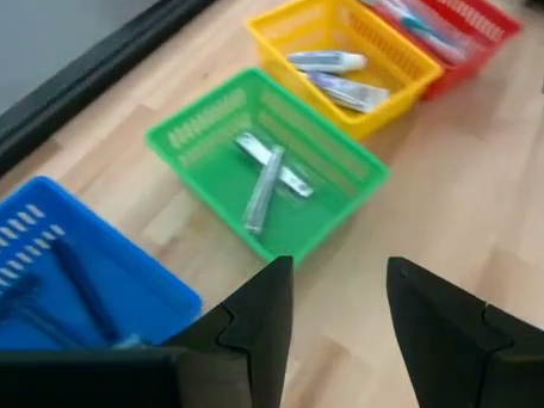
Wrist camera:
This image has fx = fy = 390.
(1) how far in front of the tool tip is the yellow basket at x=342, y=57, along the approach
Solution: 0.319 meters
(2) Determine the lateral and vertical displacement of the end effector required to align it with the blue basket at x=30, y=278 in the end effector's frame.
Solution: 0.213 meters left, then 0.087 meters down
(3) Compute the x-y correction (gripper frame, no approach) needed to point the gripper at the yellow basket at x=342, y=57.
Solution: 0.024 meters right, then 0.067 meters up
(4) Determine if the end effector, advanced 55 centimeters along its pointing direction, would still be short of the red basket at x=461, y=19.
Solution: no
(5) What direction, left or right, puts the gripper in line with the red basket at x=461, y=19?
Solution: right
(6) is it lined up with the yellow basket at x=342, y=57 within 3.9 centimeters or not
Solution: no
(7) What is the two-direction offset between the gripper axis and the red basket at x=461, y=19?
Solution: 0.157 meters right, then 0.108 meters up
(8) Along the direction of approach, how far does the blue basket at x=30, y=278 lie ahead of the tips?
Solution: 0.148 meters
